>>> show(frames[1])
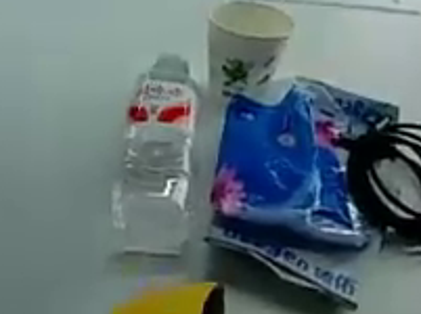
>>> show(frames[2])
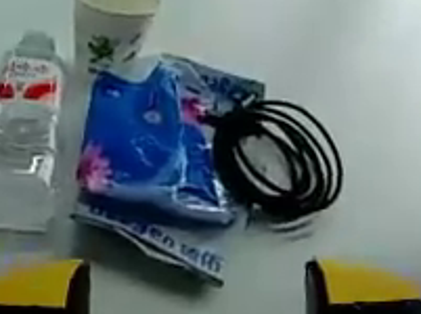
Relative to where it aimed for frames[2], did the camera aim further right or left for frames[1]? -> Left
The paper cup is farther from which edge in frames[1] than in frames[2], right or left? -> Left
